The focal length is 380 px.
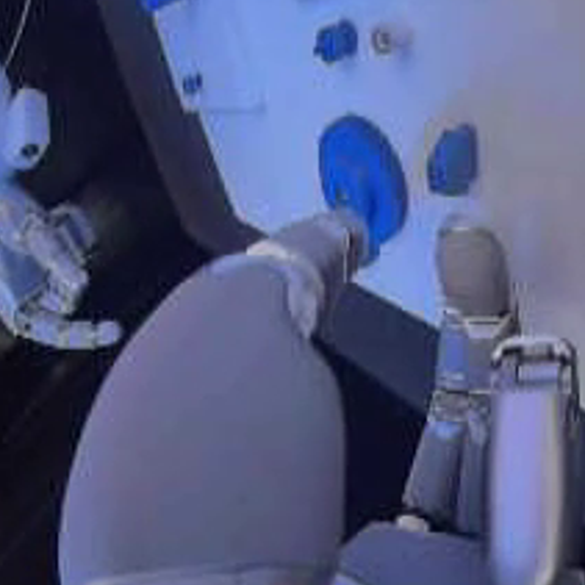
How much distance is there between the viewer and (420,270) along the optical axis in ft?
0.71

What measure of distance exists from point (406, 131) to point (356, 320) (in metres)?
0.22

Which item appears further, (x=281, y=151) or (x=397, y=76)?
(x=281, y=151)

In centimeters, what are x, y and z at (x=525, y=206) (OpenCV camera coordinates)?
(9.4, -3.0, 13.3)

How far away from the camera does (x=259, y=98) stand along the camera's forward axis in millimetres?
258

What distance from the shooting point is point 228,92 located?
0.28m

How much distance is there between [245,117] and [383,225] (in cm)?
15.9

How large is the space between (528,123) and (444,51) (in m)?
0.04

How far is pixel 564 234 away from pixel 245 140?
261 mm

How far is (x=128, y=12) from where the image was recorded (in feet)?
1.38

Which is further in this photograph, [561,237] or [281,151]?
[281,151]

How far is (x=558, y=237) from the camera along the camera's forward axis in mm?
125

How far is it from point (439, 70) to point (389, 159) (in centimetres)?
4.9

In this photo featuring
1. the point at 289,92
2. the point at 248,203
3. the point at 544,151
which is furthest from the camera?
the point at 248,203

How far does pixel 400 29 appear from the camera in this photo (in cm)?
14.0

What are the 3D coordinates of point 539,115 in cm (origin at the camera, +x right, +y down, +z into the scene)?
(8.5, -5.3, 10.9)

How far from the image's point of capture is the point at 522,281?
0.501 feet

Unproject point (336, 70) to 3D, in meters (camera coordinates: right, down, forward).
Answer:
(0.020, -0.094, 0.187)

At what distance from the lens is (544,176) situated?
4.65 inches

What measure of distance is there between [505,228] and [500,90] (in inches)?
2.05

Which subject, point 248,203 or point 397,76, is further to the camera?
point 248,203

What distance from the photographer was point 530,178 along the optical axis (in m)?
0.12

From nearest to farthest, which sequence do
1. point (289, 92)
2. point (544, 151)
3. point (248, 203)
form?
point (544, 151) → point (289, 92) → point (248, 203)
